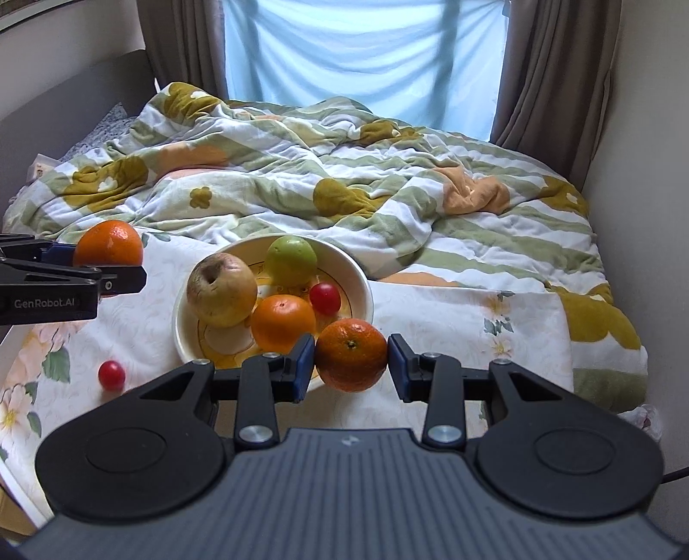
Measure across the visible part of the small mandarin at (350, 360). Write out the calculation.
Real size: about 3.2 cm
Edge pixels: (349, 392), (353, 318)
Apparent size = sqrt((353 - 349)^2 + (392 - 318)^2) = 74 px
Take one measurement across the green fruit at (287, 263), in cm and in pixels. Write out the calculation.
Real size: about 5.4 cm
Edge pixels: (264, 263), (317, 263)
Apparent size = 317 - 264 = 53 px
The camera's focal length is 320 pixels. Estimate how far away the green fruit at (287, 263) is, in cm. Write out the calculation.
Depth = focal length * real size / apparent size = 320 * 5.4 / 53 = 32.6 cm
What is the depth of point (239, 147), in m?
0.855
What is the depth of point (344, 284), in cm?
33.4
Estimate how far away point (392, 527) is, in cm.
3.5
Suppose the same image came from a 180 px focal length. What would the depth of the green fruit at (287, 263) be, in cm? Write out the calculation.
Depth = focal length * real size / apparent size = 180 * 5.4 / 53 = 18.3 cm
